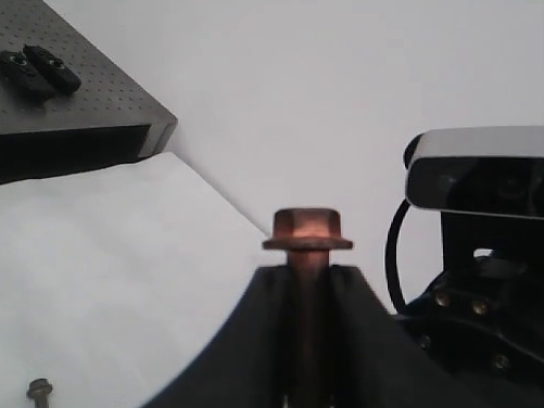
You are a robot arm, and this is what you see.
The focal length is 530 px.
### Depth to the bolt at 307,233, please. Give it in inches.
In this image, the depth of the bolt at 307,233 is roughly 4.3 in.

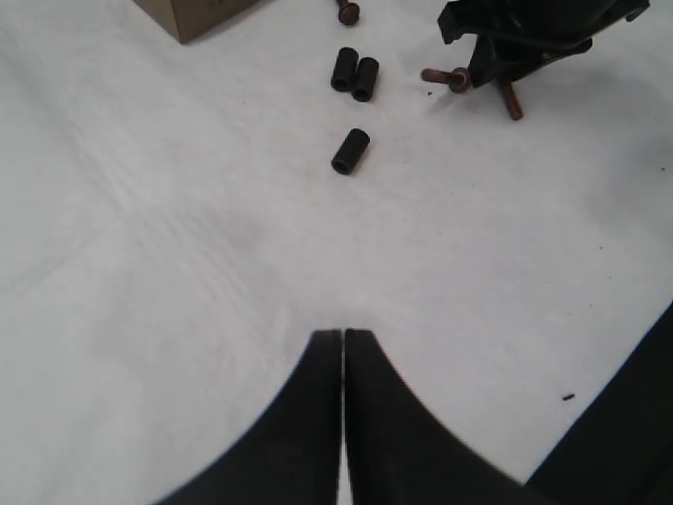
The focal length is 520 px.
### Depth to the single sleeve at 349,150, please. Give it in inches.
In this image, the depth of the single sleeve at 349,150 is roughly 15.7 in.

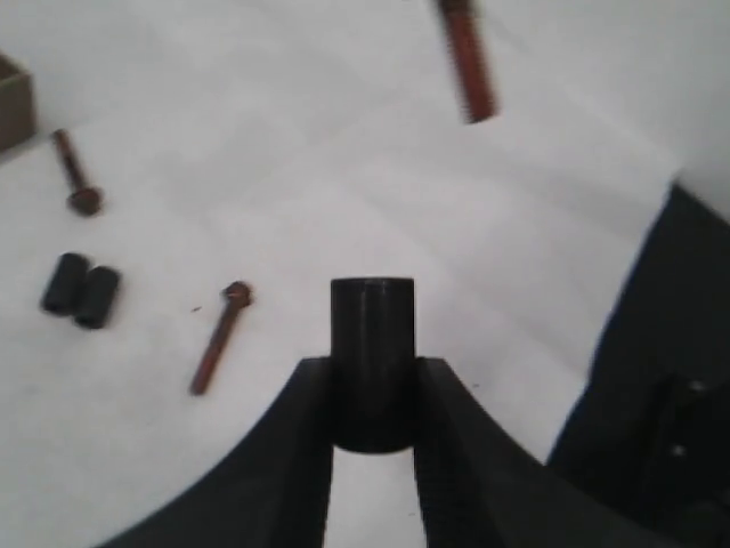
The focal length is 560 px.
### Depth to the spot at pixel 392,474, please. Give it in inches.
In this image, the depth of the spot at pixel 392,474 is roughly 13.3 in.

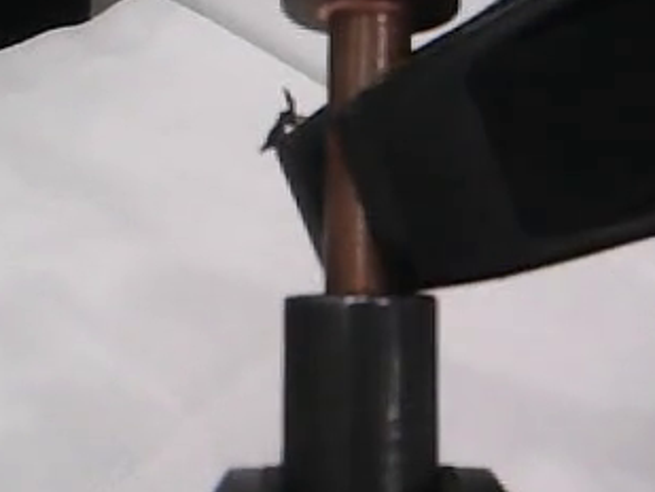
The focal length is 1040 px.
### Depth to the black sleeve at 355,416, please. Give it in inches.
In this image, the depth of the black sleeve at 355,416 is roughly 4.4 in.

